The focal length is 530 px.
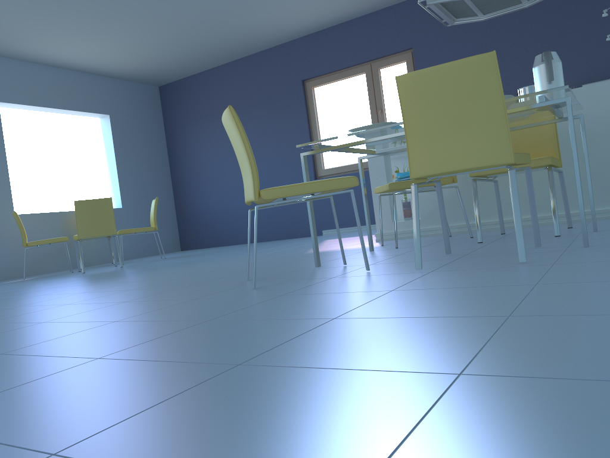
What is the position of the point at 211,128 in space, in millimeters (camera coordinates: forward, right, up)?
(7494, -1323, 1424)

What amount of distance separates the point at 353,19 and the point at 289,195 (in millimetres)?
4859

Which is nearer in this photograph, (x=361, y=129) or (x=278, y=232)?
(x=361, y=129)

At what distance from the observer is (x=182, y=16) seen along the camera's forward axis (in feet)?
18.1

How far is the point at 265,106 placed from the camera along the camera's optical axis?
6987 mm

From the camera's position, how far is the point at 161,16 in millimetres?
5462

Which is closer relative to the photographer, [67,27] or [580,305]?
[580,305]

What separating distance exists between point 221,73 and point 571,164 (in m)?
5.26

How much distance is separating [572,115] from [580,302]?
111cm

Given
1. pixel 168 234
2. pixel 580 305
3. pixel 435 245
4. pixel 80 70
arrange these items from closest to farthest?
1. pixel 580 305
2. pixel 435 245
3. pixel 80 70
4. pixel 168 234

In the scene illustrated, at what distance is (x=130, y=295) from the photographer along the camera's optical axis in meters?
2.38

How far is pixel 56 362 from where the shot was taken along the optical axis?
115 centimetres

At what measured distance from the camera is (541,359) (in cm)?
74

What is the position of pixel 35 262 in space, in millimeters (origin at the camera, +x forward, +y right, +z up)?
(6062, -3093, -386)

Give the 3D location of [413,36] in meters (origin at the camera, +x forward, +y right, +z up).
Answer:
(5.88, 1.20, 2.14)

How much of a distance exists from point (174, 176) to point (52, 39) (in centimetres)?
270

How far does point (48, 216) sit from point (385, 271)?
542 cm

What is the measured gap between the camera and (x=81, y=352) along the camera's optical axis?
123cm

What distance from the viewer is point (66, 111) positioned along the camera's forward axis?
6.66m

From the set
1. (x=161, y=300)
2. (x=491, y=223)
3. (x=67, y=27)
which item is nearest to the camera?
(x=161, y=300)

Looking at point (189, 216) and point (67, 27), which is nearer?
point (67, 27)

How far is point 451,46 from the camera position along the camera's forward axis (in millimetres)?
5667

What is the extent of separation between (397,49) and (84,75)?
158 inches
